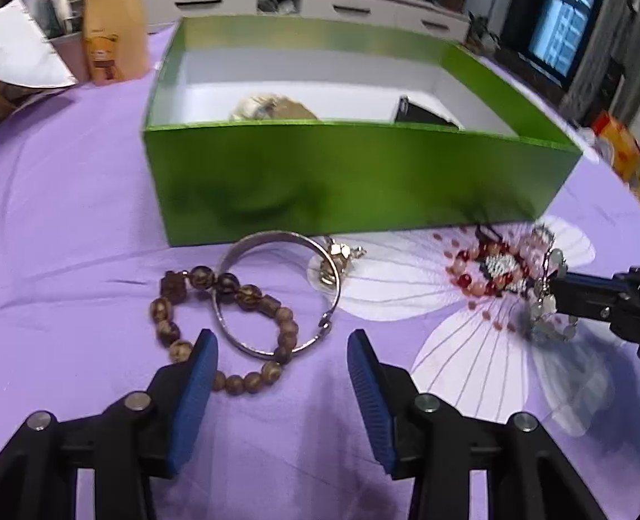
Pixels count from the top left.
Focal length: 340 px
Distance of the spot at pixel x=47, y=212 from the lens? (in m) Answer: 0.166 metres from the camera.
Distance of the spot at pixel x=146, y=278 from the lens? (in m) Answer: 0.155 metres from the camera.
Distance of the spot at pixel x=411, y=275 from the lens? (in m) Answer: 0.188 metres from the camera.
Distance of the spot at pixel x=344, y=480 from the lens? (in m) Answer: 0.118 metres from the camera.
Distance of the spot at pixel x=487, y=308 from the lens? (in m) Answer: 0.183 metres from the camera.
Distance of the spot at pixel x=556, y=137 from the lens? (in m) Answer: 0.206 metres from the camera.
